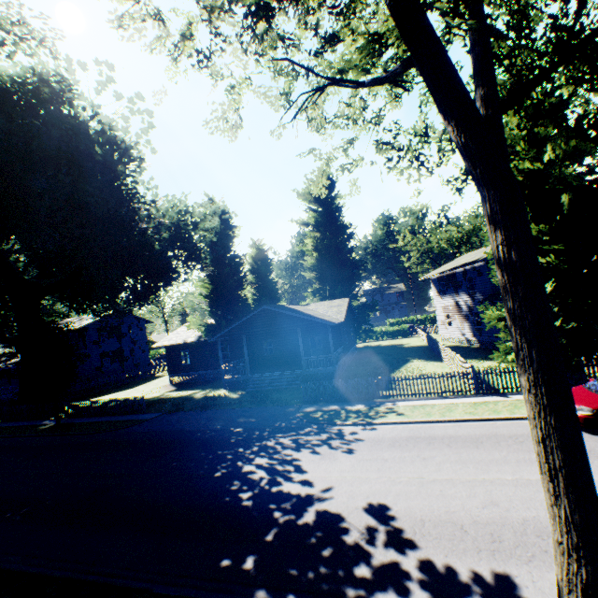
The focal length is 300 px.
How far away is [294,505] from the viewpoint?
333 inches

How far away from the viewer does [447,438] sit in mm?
11203

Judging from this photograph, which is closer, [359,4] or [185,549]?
[359,4]

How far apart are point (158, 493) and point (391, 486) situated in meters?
7.71

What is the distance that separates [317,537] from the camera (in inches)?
281

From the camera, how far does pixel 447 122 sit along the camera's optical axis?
145 inches

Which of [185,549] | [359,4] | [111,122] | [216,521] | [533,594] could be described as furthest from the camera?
[111,122]

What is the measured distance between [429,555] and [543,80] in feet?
27.9

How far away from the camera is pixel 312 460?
11016mm

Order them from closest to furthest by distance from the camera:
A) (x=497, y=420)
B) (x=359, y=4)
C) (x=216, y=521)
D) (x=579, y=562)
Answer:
(x=579, y=562) < (x=359, y=4) < (x=216, y=521) < (x=497, y=420)

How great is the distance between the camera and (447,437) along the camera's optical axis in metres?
11.3

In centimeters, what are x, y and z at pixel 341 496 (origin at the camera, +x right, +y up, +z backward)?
(122, -568, -859)

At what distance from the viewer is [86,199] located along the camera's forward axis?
21.0 m

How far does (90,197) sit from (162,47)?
14.6 m

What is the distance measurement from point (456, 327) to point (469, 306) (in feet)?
11.8

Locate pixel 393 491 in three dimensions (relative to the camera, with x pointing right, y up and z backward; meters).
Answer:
(2.68, -5.46, -8.46)

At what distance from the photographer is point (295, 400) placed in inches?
759

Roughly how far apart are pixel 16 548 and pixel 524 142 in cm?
2381

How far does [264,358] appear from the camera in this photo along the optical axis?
100ft

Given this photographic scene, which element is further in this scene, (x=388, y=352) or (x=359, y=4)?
(x=388, y=352)

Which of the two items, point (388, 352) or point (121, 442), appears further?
point (388, 352)

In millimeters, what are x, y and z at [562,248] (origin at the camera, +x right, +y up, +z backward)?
(11491, 2225, -13062)

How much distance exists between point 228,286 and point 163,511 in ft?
84.6
